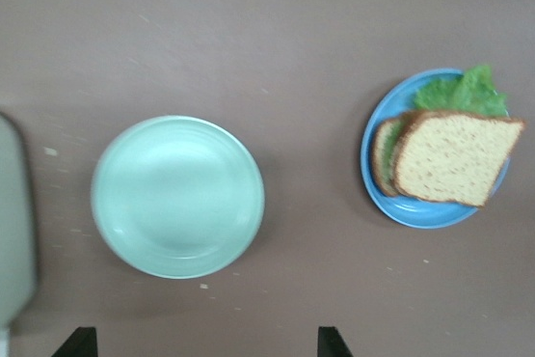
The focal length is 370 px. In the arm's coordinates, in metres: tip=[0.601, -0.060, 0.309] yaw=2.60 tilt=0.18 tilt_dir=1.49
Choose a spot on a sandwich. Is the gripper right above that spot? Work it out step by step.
Sandwich: at (450, 158)
Spot straight below the gripper: (204, 183)
Offset right in the picture ≈ 0.291 m
Offset up in the picture ≈ 0.028 m
Picture right, in the arm's axes = (cos(yaw), sin(yaw)) = (cos(2.60), sin(2.60)) = (-0.857, 0.516)
Picture up, in the arm's axes = (-sin(yaw), cos(yaw)) = (-0.516, -0.857)
Move = offset right · picture right + offset up · picture up = 0.291 · (-0.857, 0.516) + 0.028 · (-0.516, -0.857) = (-0.264, 0.126) m
Target = tip + move = (0.601, -0.060) + (-0.264, 0.126) = (0.337, 0.066) m
Distance to move = √((-0.264)² + 0.126²) = 0.293 m
Lined up (within 0.02 m)? 0.293 ≥ 0.02, so no
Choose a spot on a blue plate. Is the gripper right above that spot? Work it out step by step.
Blue plate: at (423, 215)
Spot straight below the gripper: (204, 183)
Offset right in the picture ≈ 0.291 m
Offset up in the picture ≈ -0.056 m
Picture right, in the arm's axes = (cos(yaw), sin(yaw)) = (cos(2.60), sin(2.60)) = (-0.857, 0.516)
Picture up, in the arm's axes = (-sin(yaw), cos(yaw)) = (-0.516, -0.857)
Move = offset right · picture right + offset up · picture up = 0.291 · (-0.857, 0.516) + (-0.056) · (-0.516, -0.857) = (-0.220, 0.198) m
Target = tip + move = (0.601, -0.060) + (-0.220, 0.198) = (0.381, 0.138) m
Distance to move = √((-0.220)² + 0.198²) = 0.296 m
Lined up (within 0.02 m)? 0.296 ≥ 0.02, so no
